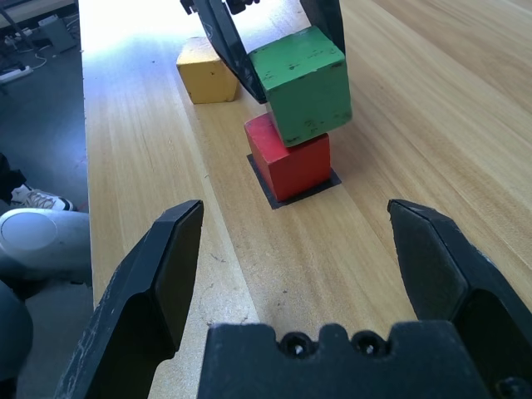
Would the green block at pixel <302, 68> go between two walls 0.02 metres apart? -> No
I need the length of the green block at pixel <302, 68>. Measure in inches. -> 2.2
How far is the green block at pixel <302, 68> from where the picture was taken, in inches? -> 6.1
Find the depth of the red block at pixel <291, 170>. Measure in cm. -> 19.5
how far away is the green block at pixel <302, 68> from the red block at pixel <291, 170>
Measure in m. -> 0.060
